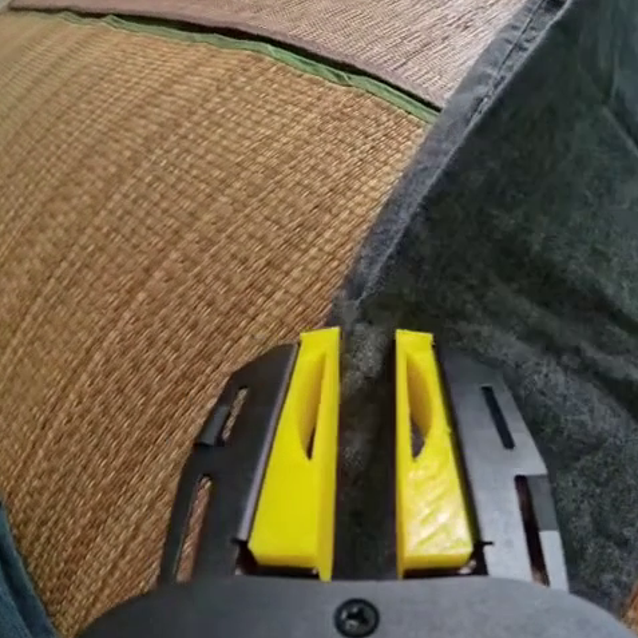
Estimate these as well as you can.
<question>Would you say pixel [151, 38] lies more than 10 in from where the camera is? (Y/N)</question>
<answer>Y</answer>
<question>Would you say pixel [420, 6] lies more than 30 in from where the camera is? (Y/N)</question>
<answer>N</answer>
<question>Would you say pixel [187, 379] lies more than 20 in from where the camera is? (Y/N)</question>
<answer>N</answer>
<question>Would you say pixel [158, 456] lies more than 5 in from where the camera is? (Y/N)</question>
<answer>Y</answer>
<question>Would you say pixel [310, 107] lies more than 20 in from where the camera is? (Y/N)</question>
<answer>N</answer>
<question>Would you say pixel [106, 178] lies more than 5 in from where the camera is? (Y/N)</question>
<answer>Y</answer>
